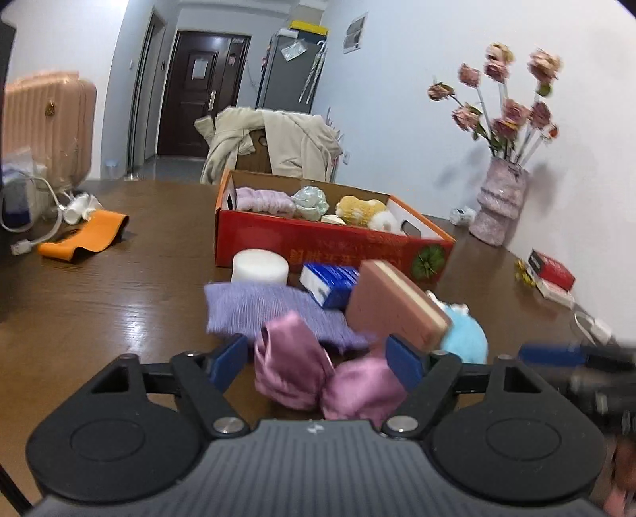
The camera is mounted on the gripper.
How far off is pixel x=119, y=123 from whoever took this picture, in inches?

89.1 in

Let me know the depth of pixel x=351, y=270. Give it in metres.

0.339 m

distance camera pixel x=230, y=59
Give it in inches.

139.0 in

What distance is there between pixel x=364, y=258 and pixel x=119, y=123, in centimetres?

313.8 cm

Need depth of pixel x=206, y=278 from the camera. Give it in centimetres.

30.6 cm

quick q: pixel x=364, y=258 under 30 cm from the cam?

No

